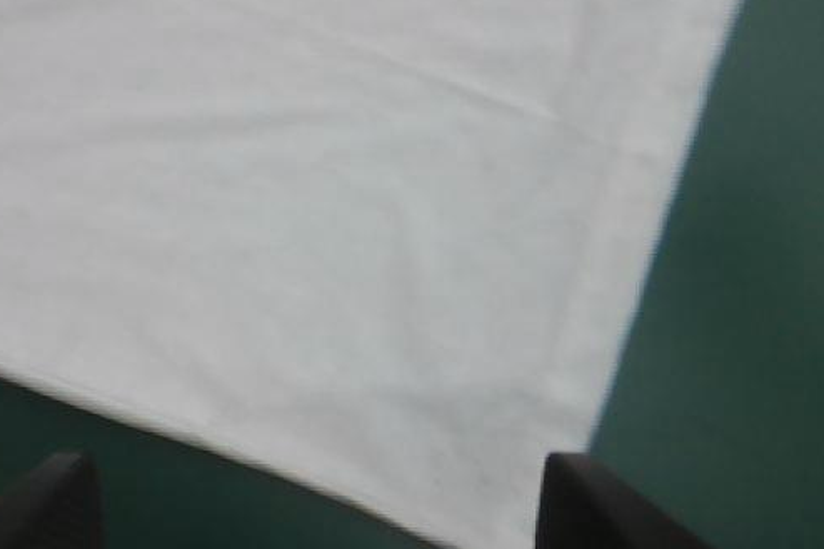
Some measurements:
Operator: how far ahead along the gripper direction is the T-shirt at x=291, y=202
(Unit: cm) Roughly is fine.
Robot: Approx. 18 cm.
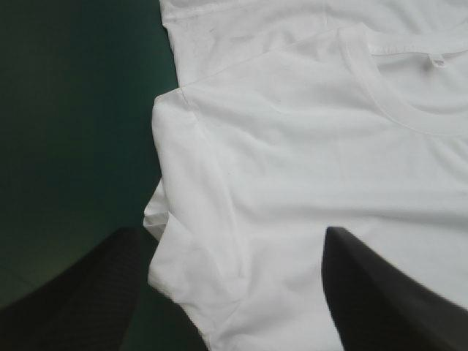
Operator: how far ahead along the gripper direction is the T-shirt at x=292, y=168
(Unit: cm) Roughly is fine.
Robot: Approx. 20 cm.
